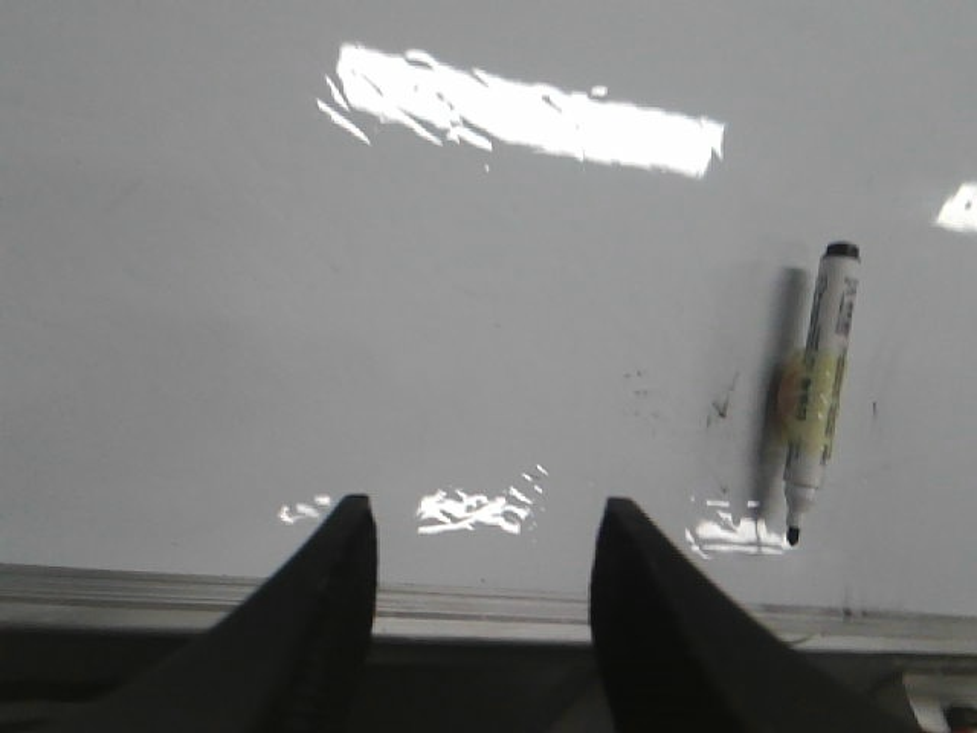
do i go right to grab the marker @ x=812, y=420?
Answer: Yes.
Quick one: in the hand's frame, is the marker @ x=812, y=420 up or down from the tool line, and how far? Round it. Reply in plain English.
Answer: In the gripper's frame, the vertical correction needed to align with the marker @ x=812, y=420 is 7 cm down.
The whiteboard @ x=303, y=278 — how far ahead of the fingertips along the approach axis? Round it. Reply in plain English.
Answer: The axial distance from the jaws to the whiteboard @ x=303, y=278 is 17 cm.
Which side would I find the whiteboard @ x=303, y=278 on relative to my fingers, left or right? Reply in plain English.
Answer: To grasp the whiteboard @ x=303, y=278, the jaws have to slide left.
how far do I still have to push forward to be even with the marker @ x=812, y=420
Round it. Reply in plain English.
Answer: The axial distance from the jaws to the marker @ x=812, y=420 is 18 cm.
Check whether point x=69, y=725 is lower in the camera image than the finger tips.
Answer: Yes.
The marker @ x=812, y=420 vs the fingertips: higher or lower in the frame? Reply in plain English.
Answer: The marker @ x=812, y=420 is higher in the frame.
